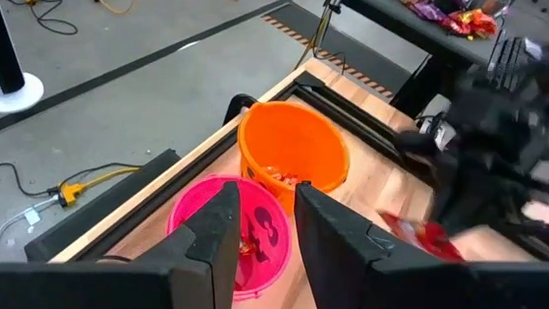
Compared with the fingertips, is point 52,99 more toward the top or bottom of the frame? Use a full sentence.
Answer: Point 52,99 is closer to the top edge than the fingertips.
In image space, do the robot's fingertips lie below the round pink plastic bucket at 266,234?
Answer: No.
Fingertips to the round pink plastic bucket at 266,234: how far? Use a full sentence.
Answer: Measured at the fingertips, my distance to the round pink plastic bucket at 266,234 is 34.2 centimetres.
